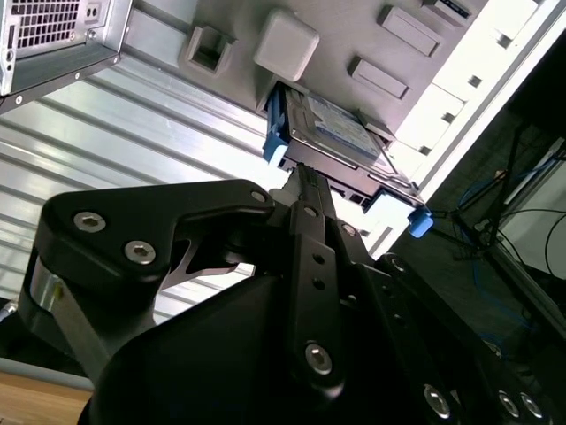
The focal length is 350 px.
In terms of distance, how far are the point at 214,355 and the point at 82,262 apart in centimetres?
3.2

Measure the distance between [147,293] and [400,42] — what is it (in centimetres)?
31.6

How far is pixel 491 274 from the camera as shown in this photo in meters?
1.554

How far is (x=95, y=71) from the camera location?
26.8 centimetres

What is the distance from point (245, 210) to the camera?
0.356 feet

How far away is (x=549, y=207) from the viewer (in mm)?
1235

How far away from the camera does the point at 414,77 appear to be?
1.062 feet

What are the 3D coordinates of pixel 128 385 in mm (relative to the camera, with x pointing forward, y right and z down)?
(53, -23, 27)

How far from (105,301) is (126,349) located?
0.018m

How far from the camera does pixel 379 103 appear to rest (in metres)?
0.335

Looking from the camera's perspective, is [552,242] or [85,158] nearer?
[85,158]

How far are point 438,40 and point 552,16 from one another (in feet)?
0.357

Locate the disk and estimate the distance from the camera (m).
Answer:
(332, 128), 0.251 m

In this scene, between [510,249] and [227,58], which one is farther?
[510,249]

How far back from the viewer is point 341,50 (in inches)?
12.17

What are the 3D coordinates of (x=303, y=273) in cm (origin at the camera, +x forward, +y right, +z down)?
(8.6, 0.5, 1.5)

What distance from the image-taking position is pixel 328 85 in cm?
32.4

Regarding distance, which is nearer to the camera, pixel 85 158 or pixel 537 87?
pixel 85 158
